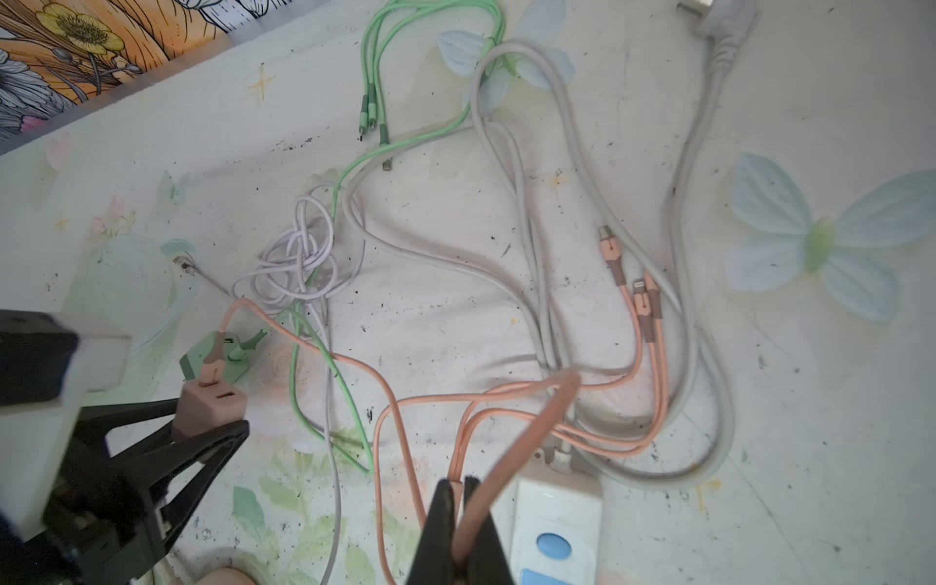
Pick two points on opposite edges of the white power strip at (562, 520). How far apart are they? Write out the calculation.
True size ≈ 5.0 cm
Edge pixels: (515, 516), (600, 524)
Size in pixels = sqrt((600 - 515)^2 + (524 - 516)^2) = 85 px
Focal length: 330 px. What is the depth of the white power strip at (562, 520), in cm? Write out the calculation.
Distance from the camera = focal length * true size / size in pixels = 330 * 5.0 / 85 = 19.4 cm
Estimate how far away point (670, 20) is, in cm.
23.0
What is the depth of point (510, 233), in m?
0.250
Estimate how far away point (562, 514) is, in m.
0.199
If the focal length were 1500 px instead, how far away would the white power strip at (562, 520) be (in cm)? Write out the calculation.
Distance from the camera = focal length * true size / size in pixels = 1500 * 5.0 / 85 = 88.2 cm
